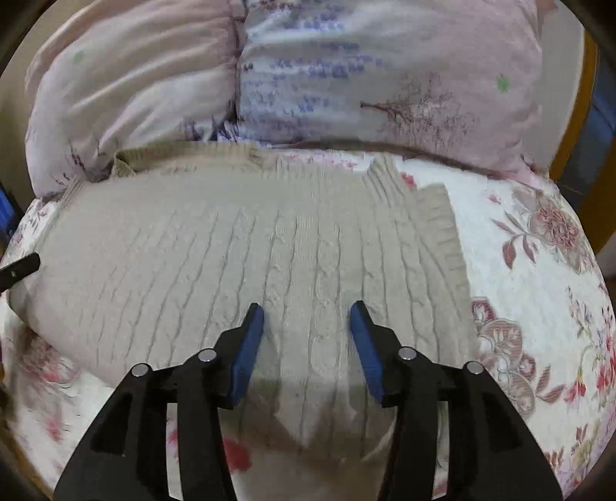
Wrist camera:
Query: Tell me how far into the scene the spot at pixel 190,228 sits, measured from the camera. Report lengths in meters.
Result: The spot at pixel 190,228 sits about 0.159 m away.
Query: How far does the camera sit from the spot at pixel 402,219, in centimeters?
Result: Depth: 16.0 cm.
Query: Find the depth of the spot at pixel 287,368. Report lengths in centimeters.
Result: Approximately 10.0 cm.
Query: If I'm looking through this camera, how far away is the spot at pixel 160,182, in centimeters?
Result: Maybe 21.5 cm.
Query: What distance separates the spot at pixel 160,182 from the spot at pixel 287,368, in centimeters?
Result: Roughly 22.8 cm.
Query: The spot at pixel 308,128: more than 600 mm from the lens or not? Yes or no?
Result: No
